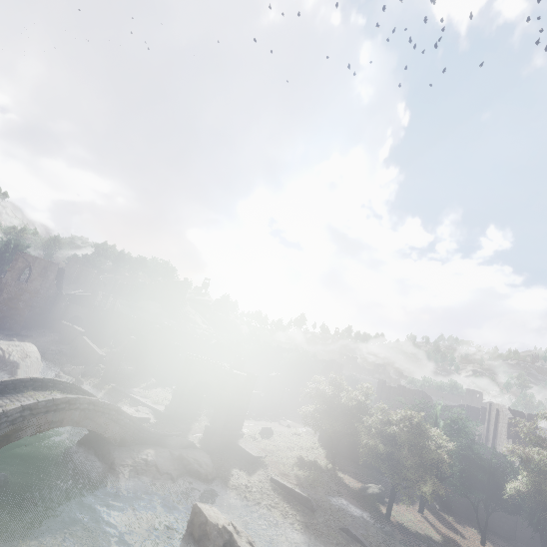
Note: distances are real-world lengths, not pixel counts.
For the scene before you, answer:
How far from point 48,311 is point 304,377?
4964 centimetres

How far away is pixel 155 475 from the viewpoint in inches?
768

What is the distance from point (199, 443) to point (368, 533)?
14.2m

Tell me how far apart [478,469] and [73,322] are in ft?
195

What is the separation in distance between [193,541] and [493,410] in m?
50.2

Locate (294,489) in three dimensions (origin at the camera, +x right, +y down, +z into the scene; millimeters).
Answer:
(1539, 16162, 22883)

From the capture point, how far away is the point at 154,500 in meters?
18.4

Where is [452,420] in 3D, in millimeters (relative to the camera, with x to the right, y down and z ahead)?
(16546, 13883, 29717)

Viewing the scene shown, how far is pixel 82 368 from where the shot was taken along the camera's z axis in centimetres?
3557

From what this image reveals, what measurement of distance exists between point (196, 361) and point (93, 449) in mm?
12699

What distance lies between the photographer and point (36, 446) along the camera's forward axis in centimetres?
2050

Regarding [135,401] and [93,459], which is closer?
[93,459]

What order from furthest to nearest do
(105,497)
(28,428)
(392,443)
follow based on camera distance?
(392,443)
(105,497)
(28,428)

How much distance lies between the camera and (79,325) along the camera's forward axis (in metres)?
53.3

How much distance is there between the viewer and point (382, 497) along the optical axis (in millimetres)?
26775

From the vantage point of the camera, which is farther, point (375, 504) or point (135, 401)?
point (135, 401)

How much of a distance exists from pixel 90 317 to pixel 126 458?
41.8 m

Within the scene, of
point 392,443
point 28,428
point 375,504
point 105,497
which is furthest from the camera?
point 375,504

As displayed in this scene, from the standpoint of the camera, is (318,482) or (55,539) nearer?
(55,539)

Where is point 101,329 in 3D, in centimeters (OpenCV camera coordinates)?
(-3056, 1032, 5460)

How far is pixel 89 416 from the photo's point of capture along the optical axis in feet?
58.3

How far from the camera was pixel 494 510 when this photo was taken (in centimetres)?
2576

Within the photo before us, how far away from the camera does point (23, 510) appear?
14145 mm
